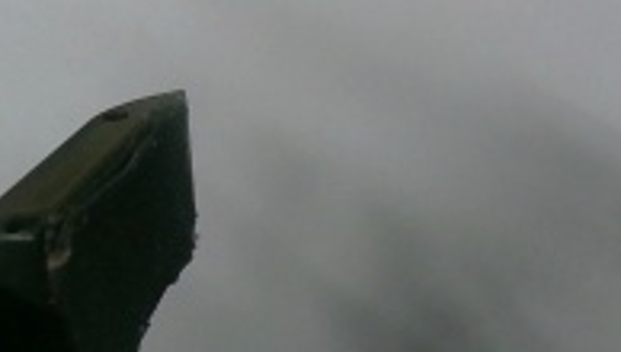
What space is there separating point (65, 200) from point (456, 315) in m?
0.097

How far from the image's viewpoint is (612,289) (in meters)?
0.147

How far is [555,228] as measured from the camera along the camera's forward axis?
6.00 inches

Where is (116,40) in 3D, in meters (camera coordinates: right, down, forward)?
(-0.047, -0.034, 0.173)

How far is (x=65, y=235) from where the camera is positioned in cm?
7.0

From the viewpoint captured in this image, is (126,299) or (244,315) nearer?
(126,299)

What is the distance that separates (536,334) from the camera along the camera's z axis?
145 millimetres

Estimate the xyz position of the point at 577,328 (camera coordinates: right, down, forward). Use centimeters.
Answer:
(5.7, 3.2, 14.5)

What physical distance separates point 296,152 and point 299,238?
0.020 m

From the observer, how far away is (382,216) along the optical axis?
156mm

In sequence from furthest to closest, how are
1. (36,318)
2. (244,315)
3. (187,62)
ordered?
(187,62) → (244,315) → (36,318)

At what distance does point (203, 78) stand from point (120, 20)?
2.7 cm

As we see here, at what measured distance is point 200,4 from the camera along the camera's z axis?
0.577 feet

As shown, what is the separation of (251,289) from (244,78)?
0.164 feet

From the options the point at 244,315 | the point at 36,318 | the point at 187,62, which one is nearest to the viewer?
the point at 36,318

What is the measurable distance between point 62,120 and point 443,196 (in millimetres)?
89

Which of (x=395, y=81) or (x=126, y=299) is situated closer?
(x=126, y=299)

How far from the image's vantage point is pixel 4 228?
0.223 feet

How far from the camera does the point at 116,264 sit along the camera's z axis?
0.079 meters

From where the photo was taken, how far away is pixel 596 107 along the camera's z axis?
162 mm

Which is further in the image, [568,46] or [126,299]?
[568,46]

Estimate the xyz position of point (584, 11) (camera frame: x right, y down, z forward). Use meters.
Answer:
(0.071, -0.043, 0.171)

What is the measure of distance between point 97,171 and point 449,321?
0.092m
